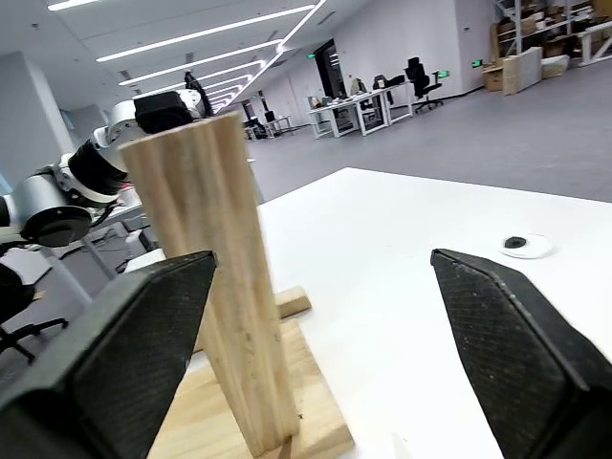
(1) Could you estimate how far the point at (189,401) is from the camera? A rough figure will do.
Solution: 27 cm
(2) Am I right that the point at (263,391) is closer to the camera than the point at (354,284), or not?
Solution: yes
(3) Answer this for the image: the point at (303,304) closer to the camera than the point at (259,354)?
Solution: no
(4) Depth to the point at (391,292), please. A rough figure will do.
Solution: 35 cm
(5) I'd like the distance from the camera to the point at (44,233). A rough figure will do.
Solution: 33 cm
